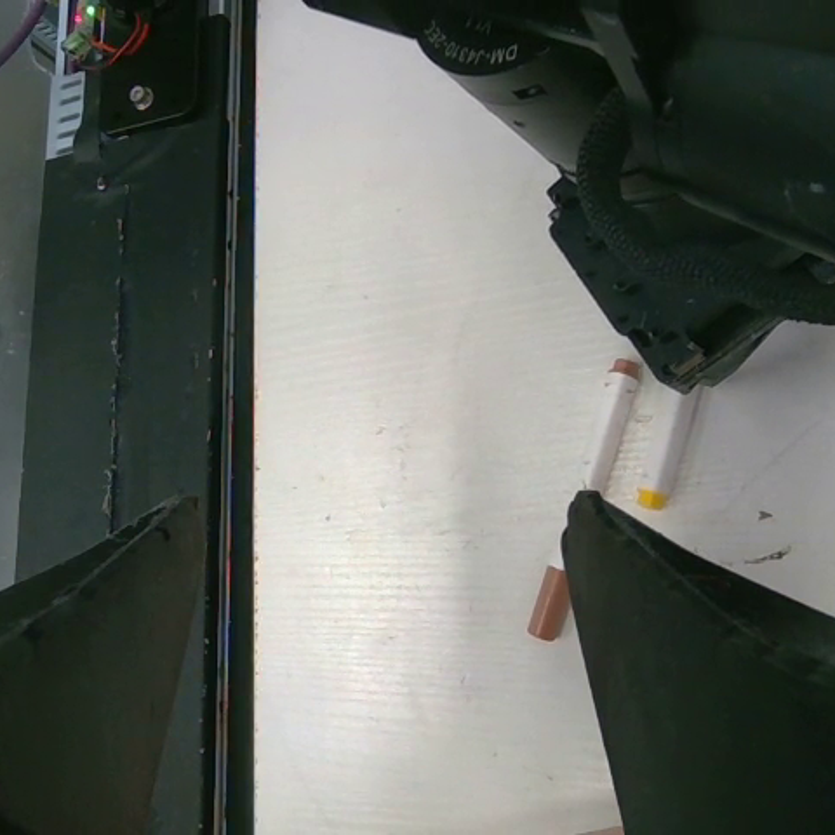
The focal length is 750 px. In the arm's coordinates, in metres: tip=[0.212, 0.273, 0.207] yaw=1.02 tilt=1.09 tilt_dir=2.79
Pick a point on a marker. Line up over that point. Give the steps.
Marker: pixel (620, 383)
Where the gripper would land: (542, 535)
Error right in the picture ≈ 0.037 m
Error up in the picture ≈ 0.062 m
Picture right, in the arm's axes = (cos(yaw), sin(yaw)) = (cos(1.02), sin(1.02)) = (0.523, 0.852)
Picture up, in the arm's axes = (-sin(yaw), cos(yaw)) = (-0.852, 0.523)
Move = error right × picture right + error up × picture up = 0.037 × (0.523, 0.852) + 0.062 × (-0.852, 0.523) = (-0.033, 0.064) m
Target = tip + move = (0.212, 0.273) + (-0.033, 0.064) = (0.179, 0.337) m
Length of the move = √((-0.033)² + 0.064²) = 0.072 m
Lined up before moving (within 0.02 m)? 0.072 ≥ 0.02, so no
